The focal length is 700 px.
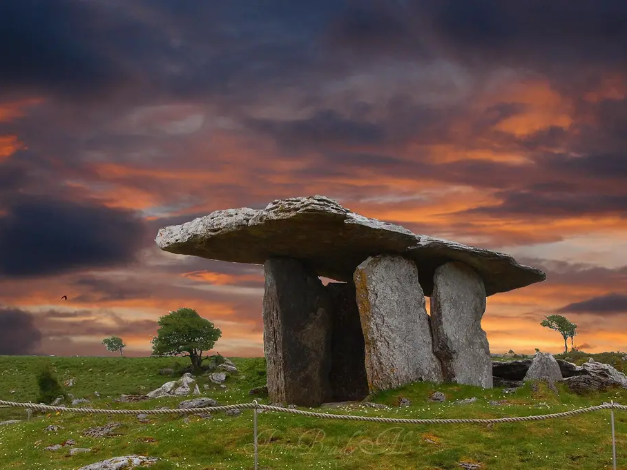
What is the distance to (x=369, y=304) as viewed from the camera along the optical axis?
2799 cm

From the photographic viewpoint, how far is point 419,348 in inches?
1101

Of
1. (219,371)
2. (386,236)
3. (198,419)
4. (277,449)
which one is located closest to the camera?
(277,449)

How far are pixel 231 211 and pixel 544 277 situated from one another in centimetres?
1542

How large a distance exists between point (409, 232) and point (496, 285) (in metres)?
8.67

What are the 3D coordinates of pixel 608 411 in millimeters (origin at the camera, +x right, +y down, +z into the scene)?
(9137, 5486, 21885)

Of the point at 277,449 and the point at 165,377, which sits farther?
the point at 165,377

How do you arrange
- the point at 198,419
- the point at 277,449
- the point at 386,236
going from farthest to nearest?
the point at 386,236 → the point at 198,419 → the point at 277,449

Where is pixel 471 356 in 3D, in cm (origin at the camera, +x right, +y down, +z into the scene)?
(653, 503, 2913)

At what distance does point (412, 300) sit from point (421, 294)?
2.10 ft

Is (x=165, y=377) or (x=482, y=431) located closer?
(x=482, y=431)

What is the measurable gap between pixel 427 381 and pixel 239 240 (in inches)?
364

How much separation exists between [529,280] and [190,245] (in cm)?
1607

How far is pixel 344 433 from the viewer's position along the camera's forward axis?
19.5 metres

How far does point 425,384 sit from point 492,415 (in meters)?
6.16

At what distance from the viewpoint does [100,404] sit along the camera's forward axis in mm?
31005

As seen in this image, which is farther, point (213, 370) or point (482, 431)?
point (213, 370)

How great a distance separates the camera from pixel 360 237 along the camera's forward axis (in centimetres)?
2752

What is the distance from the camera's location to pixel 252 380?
3766 cm

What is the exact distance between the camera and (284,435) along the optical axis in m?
19.4

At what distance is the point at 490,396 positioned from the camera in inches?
1008

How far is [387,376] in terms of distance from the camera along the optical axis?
89.4 feet

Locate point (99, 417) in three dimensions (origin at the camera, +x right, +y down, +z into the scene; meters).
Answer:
(-7.53, 6.43, 24.63)
